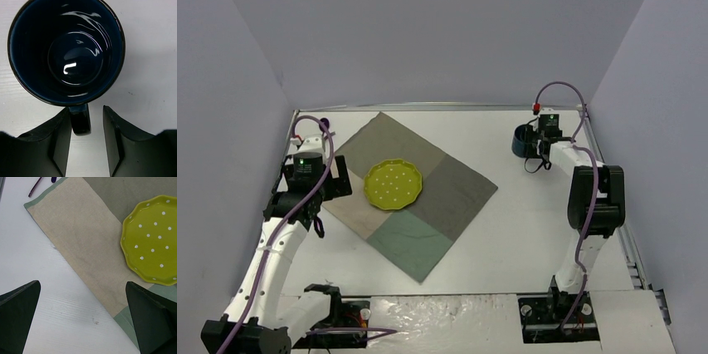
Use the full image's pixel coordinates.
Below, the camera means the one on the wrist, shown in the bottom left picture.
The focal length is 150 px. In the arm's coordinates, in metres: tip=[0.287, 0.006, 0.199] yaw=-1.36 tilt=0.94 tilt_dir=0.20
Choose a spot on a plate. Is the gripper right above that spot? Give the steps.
Plate: pixel (166, 244)
Going straight down, the gripper lands at: (85, 279)
Error right in the image ~ 0.181 m
Error up in the image ~ 0.079 m
Image right, in the arm's axes = (cos(yaw), sin(yaw)) = (cos(-1.36), sin(-1.36)) = (0.209, -0.978)
Image up, in the arm's axes = (-sin(yaw), cos(yaw)) = (0.978, 0.209)
Move = error right * image right + error up * image up = 0.181 * (0.209, -0.978) + 0.079 * (0.978, 0.209) = (0.115, -0.161) m
Target = tip + move = (0.287, 0.006) + (0.115, -0.161) = (0.402, -0.155) m
Length of the move = sqrt(0.115**2 + (-0.161)**2) = 0.198 m
Lined up (within 0.02 m)? 0.198 >= 0.02, so no
